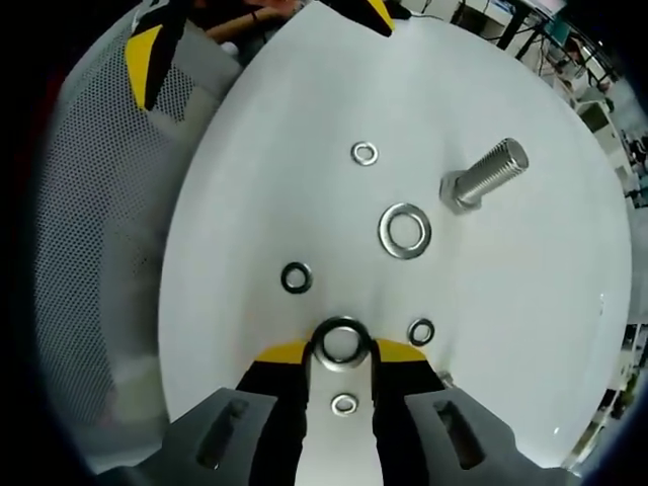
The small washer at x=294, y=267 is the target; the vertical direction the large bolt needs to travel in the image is down.
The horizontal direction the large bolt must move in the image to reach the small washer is left.
